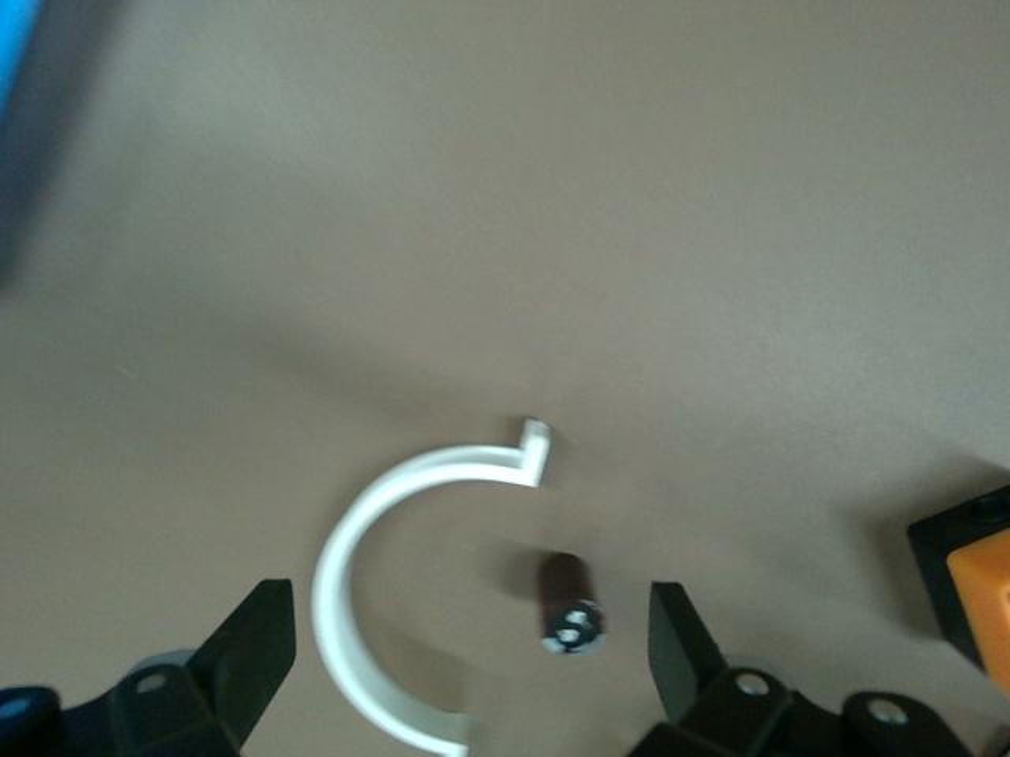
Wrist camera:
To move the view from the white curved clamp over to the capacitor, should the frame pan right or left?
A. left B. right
B. right

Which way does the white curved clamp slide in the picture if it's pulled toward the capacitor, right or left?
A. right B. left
A. right

